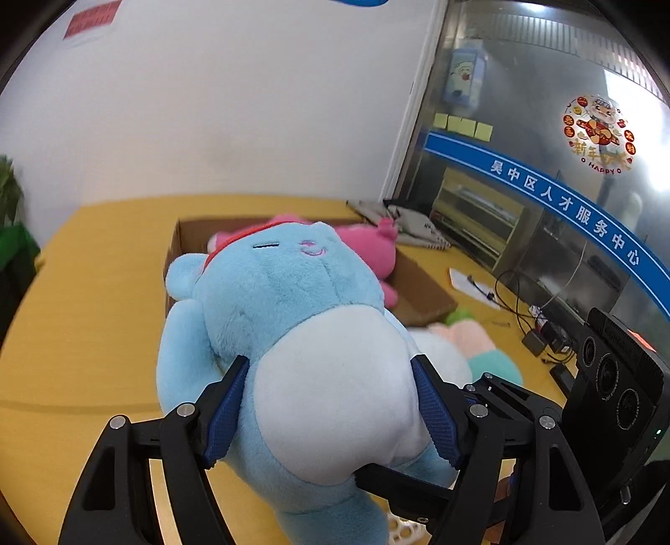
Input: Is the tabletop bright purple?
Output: No, it's yellow
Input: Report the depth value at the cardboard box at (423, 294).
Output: 17.9 inches
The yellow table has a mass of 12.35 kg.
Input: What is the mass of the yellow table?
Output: 12.35 kg
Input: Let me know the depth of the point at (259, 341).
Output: 4.2 inches
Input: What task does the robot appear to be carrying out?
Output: Picking up a stuffed toy
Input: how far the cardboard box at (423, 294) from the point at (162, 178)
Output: 30.9 inches
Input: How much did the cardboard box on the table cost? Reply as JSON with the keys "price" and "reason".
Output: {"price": null, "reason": "The photo doesn't show what the box cost."}
